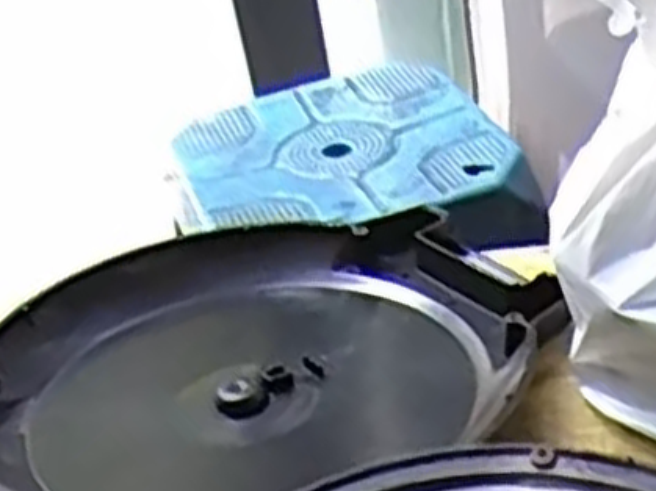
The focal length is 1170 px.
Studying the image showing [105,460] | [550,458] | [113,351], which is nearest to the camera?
[550,458]

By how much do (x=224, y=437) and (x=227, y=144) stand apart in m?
0.423

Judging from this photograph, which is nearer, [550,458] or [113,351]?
[550,458]

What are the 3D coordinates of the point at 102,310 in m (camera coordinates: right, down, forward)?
(-0.139, 0.041, 0.748)

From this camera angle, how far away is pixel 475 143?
0.952 m

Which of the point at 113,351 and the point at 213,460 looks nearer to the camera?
the point at 213,460

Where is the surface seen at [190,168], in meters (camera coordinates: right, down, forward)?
(-0.113, -0.063, 0.997)

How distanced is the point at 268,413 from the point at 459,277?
170mm

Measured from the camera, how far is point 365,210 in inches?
34.98

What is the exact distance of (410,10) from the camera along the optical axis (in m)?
1.475

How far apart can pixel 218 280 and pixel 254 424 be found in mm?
156

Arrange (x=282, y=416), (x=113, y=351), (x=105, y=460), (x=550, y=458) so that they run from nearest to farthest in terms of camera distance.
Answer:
(x=550, y=458), (x=105, y=460), (x=282, y=416), (x=113, y=351)

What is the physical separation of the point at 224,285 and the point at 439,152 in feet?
0.787

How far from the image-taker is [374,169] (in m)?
0.951

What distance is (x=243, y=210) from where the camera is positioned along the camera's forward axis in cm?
94.1

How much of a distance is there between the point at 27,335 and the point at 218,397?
120mm

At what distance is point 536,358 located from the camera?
677mm

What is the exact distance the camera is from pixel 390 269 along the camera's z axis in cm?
81.6

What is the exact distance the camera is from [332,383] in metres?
0.701

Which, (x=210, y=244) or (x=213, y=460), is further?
(x=210, y=244)

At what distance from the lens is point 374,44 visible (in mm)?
1502

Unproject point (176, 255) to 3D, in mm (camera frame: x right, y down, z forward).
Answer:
(-100, 7, 796)
